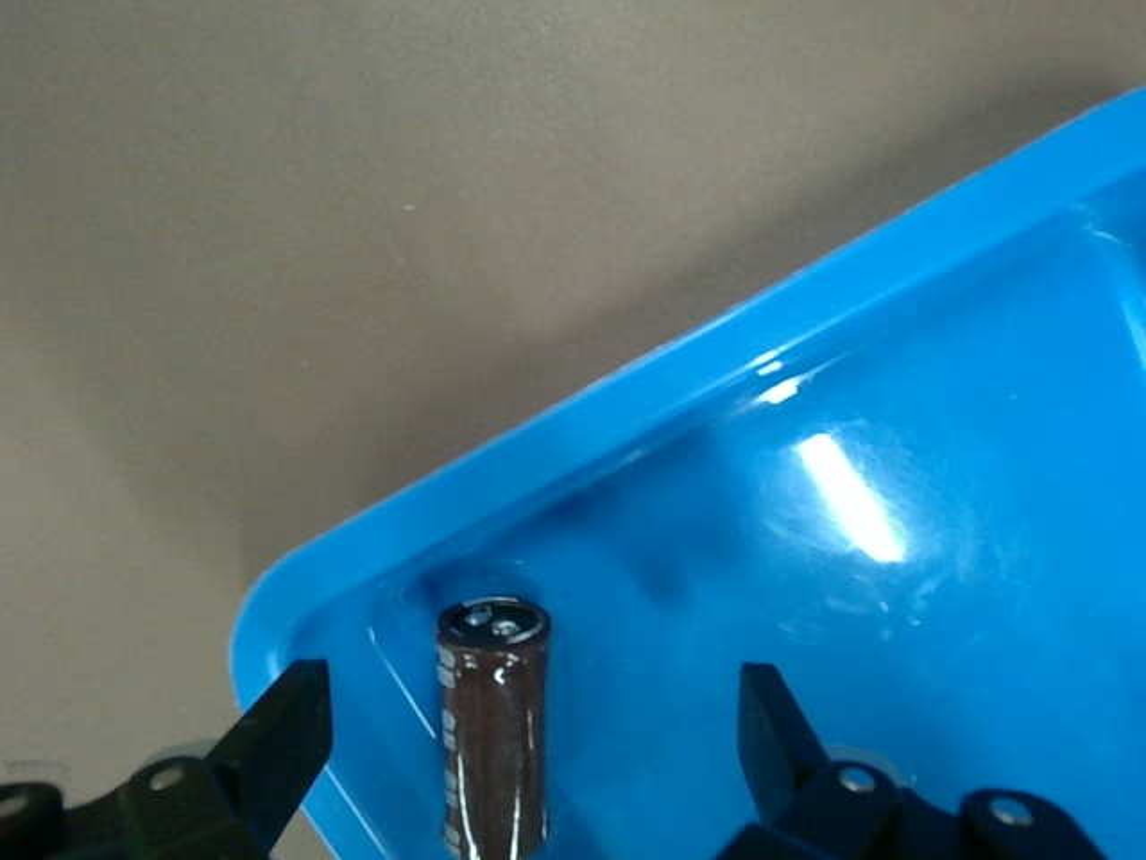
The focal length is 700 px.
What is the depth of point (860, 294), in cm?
13.6
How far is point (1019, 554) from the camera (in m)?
0.17
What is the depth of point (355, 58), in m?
0.17
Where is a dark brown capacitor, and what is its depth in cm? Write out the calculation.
Pixel: (491, 636)
Edges: (443, 728), (543, 728)
Size in pixels = 543 − 443 = 100 px
Real size ≈ 2.4 cm
Depth = focal length × real size / size in pixels = 700 × 2.4 / 100 = 16.8 cm
